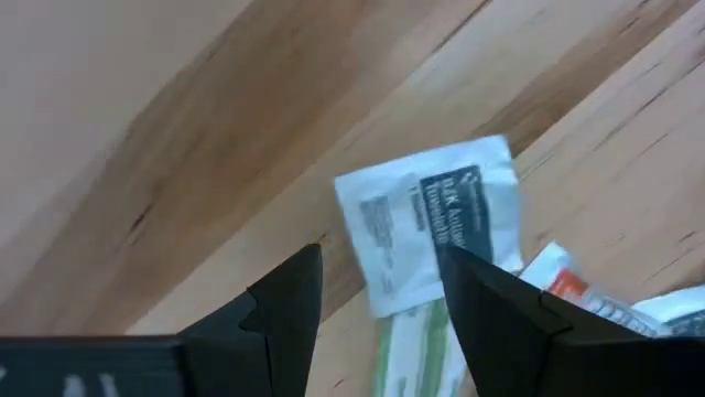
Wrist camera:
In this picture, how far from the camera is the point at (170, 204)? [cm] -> approximately 10.6 centimetres
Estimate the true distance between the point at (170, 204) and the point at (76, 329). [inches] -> approximately 2.0 inches
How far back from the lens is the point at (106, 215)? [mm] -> approximately 104 millimetres
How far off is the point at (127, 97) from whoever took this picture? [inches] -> approximately 3.8 inches
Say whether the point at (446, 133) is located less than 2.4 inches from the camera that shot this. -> no
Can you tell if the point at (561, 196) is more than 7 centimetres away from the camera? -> yes
